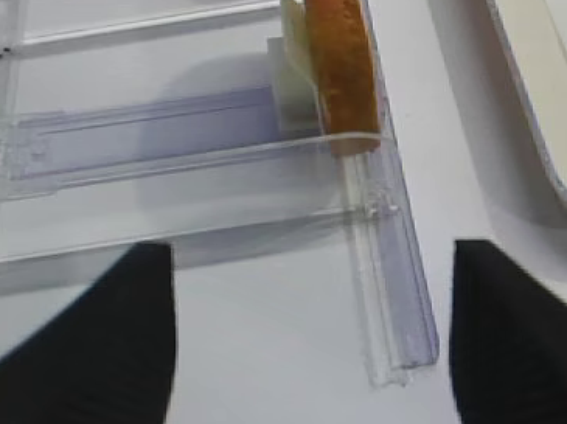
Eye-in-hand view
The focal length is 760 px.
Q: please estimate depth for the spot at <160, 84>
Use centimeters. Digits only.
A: 35.8
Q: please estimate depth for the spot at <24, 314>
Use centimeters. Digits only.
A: 31.2
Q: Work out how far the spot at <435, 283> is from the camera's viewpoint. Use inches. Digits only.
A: 11.6
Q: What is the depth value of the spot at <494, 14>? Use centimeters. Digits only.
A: 33.8
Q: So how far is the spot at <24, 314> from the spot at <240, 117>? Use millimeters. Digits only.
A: 120
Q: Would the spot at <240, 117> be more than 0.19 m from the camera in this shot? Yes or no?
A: yes
